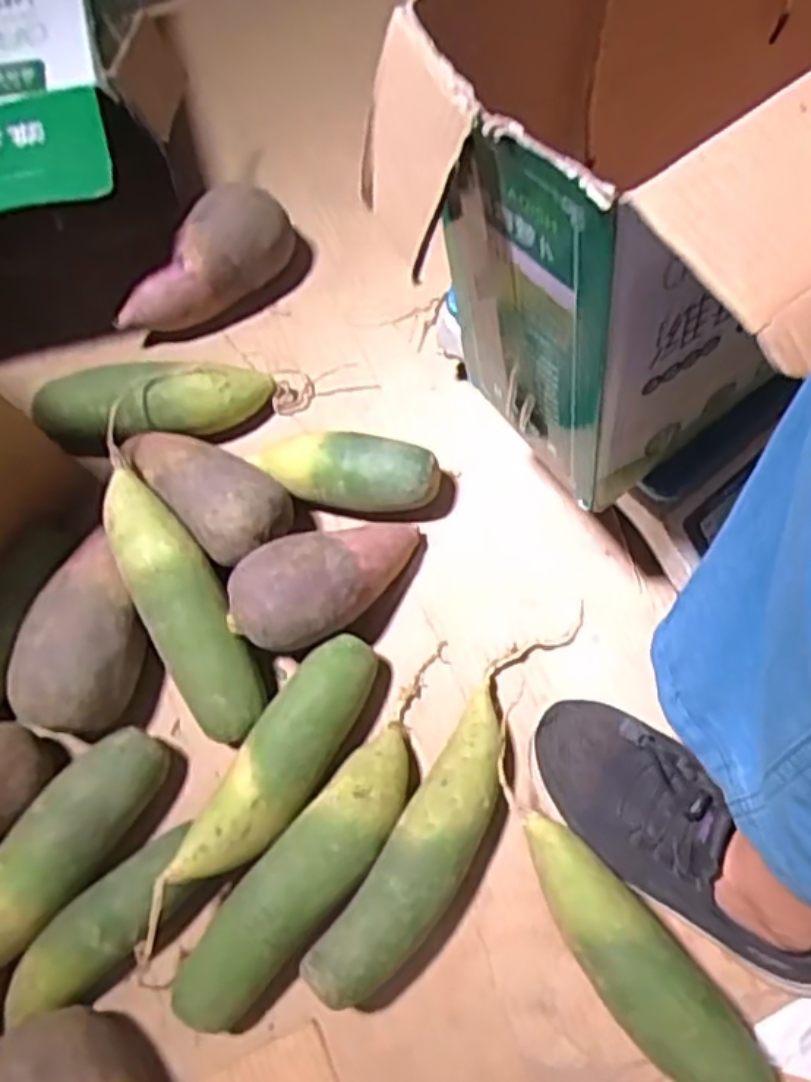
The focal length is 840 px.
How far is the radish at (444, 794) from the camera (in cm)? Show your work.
Opposite edges: (584, 610), (328, 1009)
Actual span ~ 31.9 cm
Span in pixels = sqrt((584 - 328)**2 + (1009 - 610)**2) = 474 px
Depth = focal length * actual span / span in pixels = 840 * 31.9 / 474 = 56.5 cm
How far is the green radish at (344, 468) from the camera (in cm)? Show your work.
Opposite edges: (247, 459), (441, 482)
Actual span ~ 15.1 cm
Span in pixels = sqrt((441 - 247)**2 + (482 - 459)**2) = 195 px
Depth = focal length * actual span / span in pixels = 840 * 15.1 / 195 = 65.0 cm
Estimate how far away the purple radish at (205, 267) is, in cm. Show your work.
Opposite edges: (259, 187), (153, 334)
Actual span ~ 15.3 cm
Span in pixels = sqrt((259 - 153)**2 + (334 - 187)**2) = 181 px
Depth = focal length * actual span / span in pixels = 840 * 15.3 / 181 = 71.0 cm
